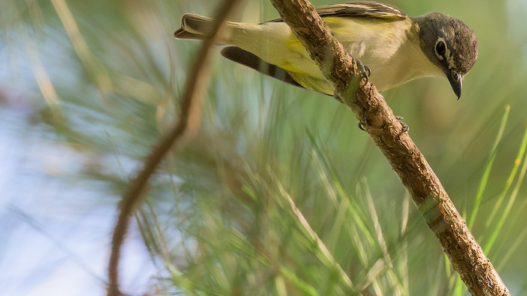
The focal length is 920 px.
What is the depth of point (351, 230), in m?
0.259
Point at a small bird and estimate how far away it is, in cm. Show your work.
Location: (360, 39)
Endpoints: (174, 35), (476, 48)
Size in the image = √((476 - 174)² + (48 - 35)²) = 302 px
Actual size ≈ 11.5 cm
Depth = focal length × actual size / size in the image = 920 × 11.5 / 302 = 35.0 cm
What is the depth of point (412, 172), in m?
0.265
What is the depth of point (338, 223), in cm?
25.8
